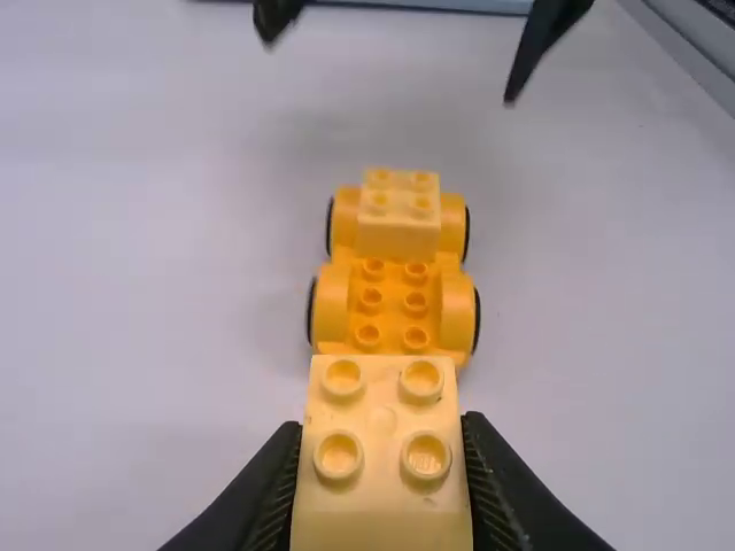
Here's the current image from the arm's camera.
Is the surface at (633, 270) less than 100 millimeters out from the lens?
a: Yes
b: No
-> b
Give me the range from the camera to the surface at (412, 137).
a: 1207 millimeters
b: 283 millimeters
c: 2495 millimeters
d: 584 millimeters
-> b
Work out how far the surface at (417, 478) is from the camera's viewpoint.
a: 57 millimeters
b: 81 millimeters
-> b
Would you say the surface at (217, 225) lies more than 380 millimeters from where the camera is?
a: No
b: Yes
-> a
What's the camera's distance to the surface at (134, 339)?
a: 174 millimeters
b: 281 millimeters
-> a
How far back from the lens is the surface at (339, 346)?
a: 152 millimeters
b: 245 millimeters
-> a
